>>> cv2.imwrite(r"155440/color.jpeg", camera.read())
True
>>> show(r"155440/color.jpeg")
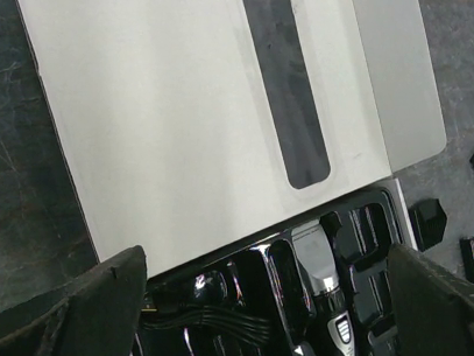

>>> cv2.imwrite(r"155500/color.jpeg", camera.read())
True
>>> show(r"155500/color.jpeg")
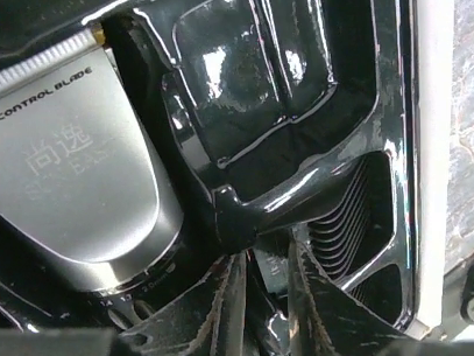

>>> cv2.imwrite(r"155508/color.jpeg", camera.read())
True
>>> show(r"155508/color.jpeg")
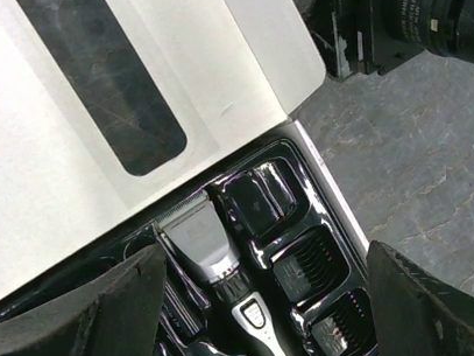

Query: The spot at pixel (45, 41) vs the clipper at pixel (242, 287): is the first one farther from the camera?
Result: no
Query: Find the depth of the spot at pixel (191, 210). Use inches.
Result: 12.7
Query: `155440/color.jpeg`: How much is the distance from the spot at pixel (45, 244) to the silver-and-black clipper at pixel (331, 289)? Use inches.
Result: 8.5
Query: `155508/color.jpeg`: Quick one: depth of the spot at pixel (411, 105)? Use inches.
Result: 17.1
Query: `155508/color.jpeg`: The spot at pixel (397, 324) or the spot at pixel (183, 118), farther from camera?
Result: spot at pixel (183, 118)
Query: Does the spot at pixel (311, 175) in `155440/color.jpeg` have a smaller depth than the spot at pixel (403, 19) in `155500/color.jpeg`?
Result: no
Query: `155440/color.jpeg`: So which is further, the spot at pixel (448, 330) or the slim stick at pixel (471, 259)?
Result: slim stick at pixel (471, 259)
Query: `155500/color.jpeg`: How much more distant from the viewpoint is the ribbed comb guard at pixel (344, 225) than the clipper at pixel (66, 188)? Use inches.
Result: 1.9
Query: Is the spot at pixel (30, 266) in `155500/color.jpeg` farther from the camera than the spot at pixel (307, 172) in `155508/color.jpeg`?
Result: no
